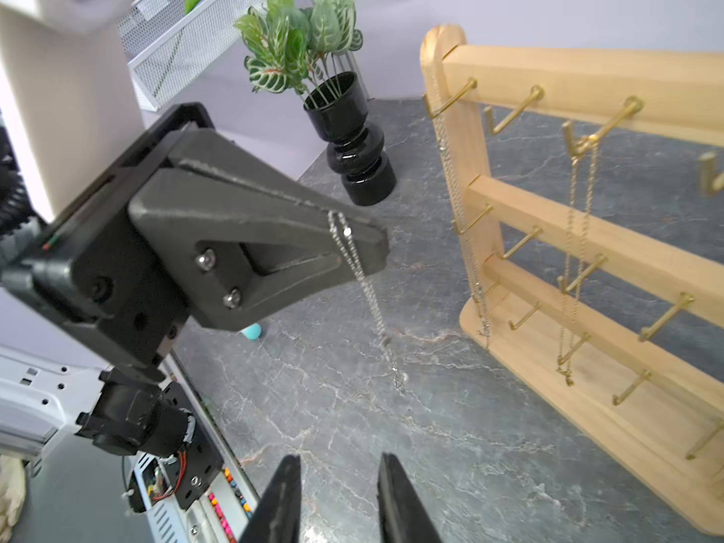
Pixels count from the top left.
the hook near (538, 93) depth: 0.154 metres
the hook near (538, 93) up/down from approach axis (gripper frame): up by 0.094 metres
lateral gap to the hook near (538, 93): right by 0.093 metres
